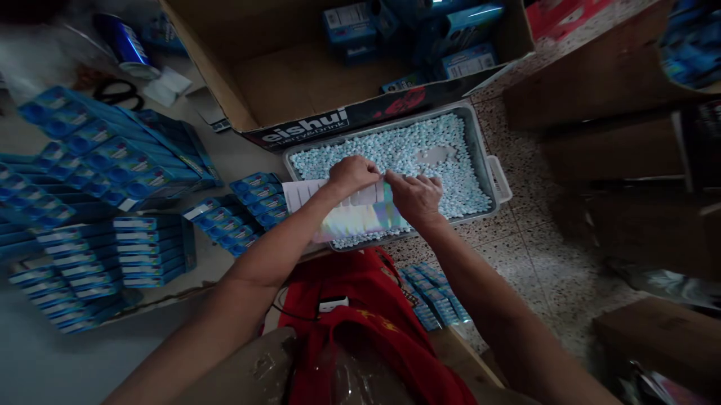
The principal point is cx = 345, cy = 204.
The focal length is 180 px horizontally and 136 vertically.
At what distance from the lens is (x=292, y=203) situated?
341mm

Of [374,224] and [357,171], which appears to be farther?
[374,224]

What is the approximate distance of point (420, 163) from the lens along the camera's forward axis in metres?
0.49

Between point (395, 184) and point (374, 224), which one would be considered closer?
point (395, 184)

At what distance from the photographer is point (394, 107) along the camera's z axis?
35.5 centimetres

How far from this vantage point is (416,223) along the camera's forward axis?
1.080 feet

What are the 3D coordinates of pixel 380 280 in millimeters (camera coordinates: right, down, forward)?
(100, 288, 517)

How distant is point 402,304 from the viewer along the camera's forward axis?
1.488 ft

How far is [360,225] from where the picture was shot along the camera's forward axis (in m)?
0.49

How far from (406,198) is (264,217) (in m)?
0.31

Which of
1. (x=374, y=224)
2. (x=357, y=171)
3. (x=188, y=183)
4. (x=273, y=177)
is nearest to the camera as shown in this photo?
(x=357, y=171)

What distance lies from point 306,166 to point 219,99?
0.736 feet

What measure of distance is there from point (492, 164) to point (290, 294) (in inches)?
49.19

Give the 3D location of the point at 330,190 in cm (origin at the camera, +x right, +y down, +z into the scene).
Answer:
(-2.5, -3.0, 28.6)

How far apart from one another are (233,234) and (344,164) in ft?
1.07

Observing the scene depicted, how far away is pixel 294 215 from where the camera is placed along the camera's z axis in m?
0.28

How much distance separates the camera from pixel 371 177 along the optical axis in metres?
0.30

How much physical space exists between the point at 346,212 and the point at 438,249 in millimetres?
241

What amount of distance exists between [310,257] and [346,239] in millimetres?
124

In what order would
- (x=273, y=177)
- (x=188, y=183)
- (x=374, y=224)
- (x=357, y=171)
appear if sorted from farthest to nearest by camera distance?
(x=374, y=224) → (x=273, y=177) → (x=188, y=183) → (x=357, y=171)

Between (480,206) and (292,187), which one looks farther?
(480,206)

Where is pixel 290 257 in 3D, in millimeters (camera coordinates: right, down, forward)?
(-82, 104, 269)

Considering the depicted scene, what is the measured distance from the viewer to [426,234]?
1.071 feet
